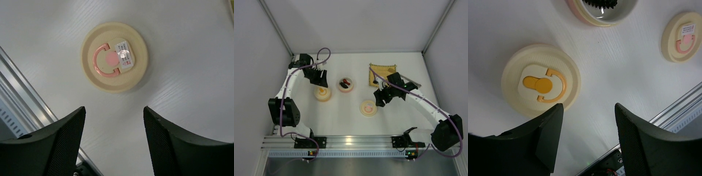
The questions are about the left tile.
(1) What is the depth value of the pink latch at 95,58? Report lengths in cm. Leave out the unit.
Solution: 24
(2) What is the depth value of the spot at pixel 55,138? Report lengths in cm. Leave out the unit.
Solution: 7
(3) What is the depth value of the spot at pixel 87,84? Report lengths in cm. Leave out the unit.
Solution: 27
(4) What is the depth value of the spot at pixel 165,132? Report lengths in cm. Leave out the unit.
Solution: 8
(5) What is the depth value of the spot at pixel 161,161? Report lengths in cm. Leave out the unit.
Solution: 9
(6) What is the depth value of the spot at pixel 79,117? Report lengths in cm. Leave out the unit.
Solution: 12
